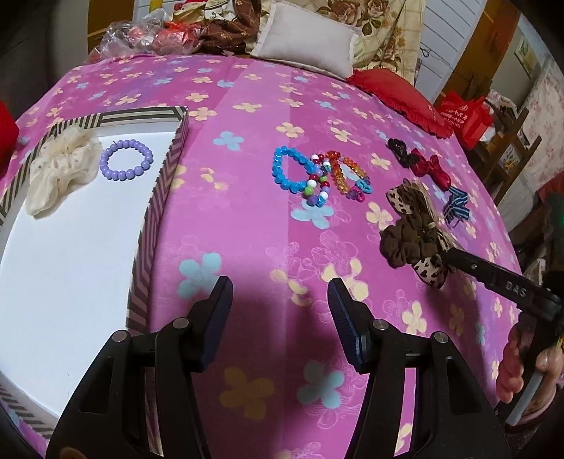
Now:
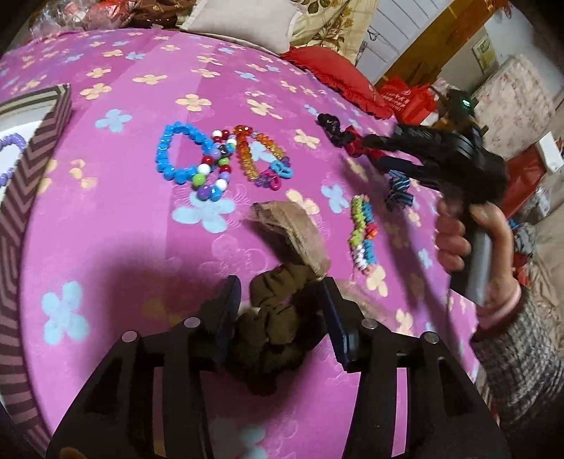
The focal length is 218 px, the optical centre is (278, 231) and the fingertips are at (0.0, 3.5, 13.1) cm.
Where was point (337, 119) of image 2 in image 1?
[403, 144]
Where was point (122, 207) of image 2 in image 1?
[252, 206]
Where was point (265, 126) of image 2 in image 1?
[348, 151]
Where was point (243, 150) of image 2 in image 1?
[336, 171]
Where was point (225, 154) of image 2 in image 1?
[324, 173]
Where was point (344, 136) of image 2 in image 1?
[410, 158]
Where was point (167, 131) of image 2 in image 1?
[277, 153]
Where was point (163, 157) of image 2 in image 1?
[279, 172]
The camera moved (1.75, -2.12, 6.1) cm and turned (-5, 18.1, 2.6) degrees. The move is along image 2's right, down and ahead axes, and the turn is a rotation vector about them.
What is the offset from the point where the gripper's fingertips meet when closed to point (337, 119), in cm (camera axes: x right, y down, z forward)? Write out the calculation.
Match in image 1: (403, 144)
Lens distortion: too large to triangulate
Depth ≈ 28.4 cm
Right of the camera ≈ 8.6 cm
Down from the camera ≈ -16.5 cm
Offset = (right, down, depth) - fingertips = (8.6, -16.5, 28.4) - (0.0, 3.5, 13.1) = (8.6, -20.0, 15.3) cm
Would the fingertips close on that exact spot? no
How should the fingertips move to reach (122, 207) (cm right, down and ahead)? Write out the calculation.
Match in image 1: (252, 206)
Lens distortion: too large to triangulate
Depth ≈ 11.4 cm
Right of the camera ≈ -10.2 cm
Down from the camera ≈ -1.5 cm
Offset = (right, down, depth) - fingertips = (-10.2, -1.5, 11.4) - (0.0, 3.5, 13.1) = (-10.2, -5.0, -1.7) cm
Would the fingertips close on that exact spot? no
